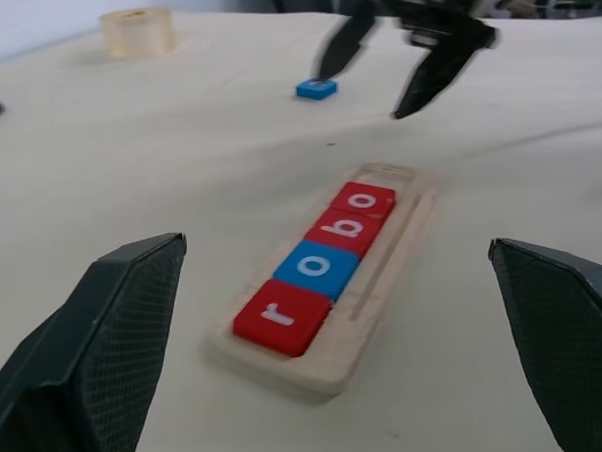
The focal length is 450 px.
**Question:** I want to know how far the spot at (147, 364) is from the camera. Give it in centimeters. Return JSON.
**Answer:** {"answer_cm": 8.0}

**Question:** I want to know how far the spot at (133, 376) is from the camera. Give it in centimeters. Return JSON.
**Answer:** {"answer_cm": 7.3}

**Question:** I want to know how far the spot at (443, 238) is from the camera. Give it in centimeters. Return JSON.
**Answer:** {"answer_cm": 24.8}

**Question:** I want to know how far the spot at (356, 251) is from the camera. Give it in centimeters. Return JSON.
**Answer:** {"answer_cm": 21.8}

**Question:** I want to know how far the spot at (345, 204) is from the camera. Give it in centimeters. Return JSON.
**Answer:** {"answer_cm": 25.2}

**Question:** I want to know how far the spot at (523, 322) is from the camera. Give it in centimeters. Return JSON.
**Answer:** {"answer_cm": 8.8}

